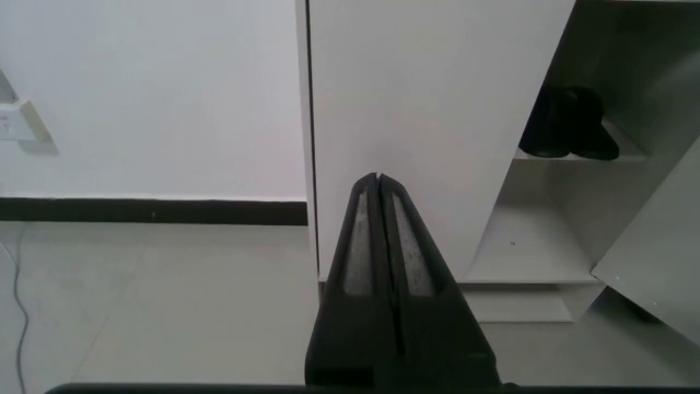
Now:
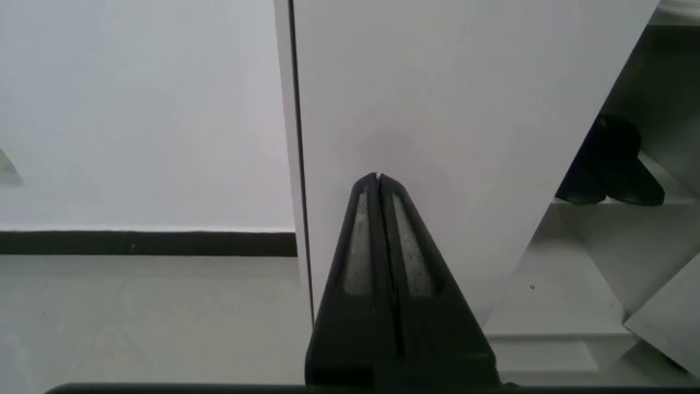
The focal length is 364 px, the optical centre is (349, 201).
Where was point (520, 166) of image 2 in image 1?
[490, 115]
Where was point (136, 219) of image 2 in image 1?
[156, 188]
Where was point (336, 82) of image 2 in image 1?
[344, 40]
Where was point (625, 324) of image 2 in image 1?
[591, 272]
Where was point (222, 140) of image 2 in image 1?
[237, 113]
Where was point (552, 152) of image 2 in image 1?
[515, 102]
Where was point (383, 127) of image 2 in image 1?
[380, 78]
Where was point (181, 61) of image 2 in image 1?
[203, 40]
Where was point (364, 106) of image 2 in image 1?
[365, 61]
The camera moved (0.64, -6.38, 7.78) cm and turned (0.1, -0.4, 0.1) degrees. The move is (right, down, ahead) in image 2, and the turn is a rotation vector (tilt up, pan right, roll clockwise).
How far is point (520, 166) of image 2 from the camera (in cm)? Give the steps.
Same point in image 1: (490, 115)
Lens distortion: small
With the camera's turn undone = (490, 115) rotated by (-0.1, 0.4, -0.1) degrees = (493, 115)
Parallax in y = 115 - 166 = -51 px
Pixels from centre = 115 - 201 = -86 px
Depth = (focal length · move down - pixels from centre · move ahead) / parallax = (364 · (-6.38) - (-86) · 7.78) / (-51) = (-2322.32 - (-669.08)) / (-51) = -1653.24 / (-51) = 32.4 cm
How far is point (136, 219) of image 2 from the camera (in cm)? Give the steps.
Same point in image 1: (156, 188)
Lens distortion: small
With the camera's turn undone = (156, 188) rotated by (-0.1, 0.4, -0.1) degrees = (159, 189)
Parallax in y = 189 - 219 = -30 px
Pixels from centre = 189 - 201 = -12 px
Depth = (focal length · move down - pixels from centre · move ahead) / parallax = (364 · (-6.38) - (-12) · 7.78) / (-30) = (-2322.32 - (-93.36)) / (-30) = -2228.96 / (-30) = 74.3 cm
